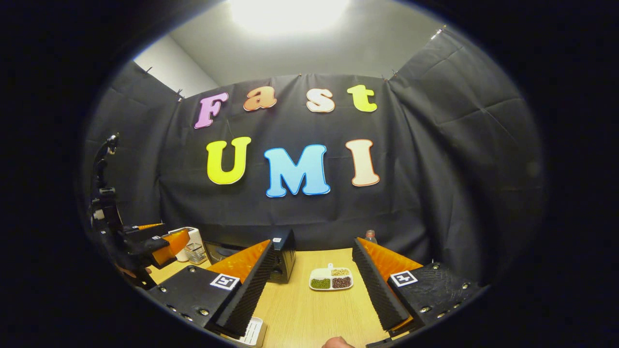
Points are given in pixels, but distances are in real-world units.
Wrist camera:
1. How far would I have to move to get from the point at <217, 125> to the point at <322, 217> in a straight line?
About 37.0 inches, straight-line.
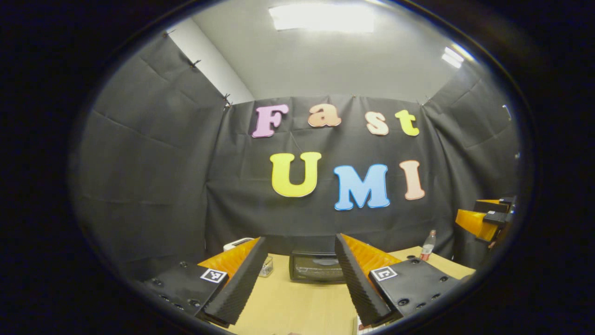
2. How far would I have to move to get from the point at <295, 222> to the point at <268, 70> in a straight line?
About 108.7 inches, straight-line.
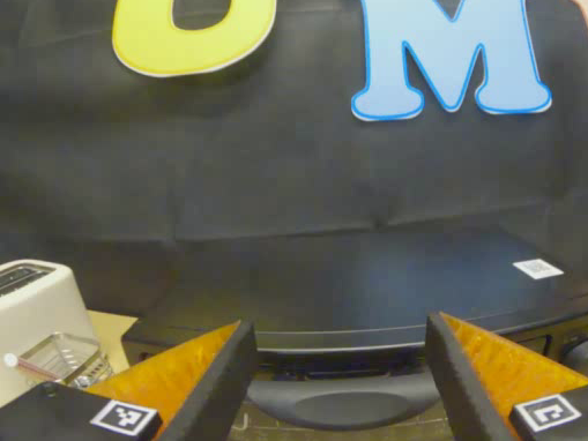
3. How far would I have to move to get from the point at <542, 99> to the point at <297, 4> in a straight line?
About 18.8 inches, straight-line.
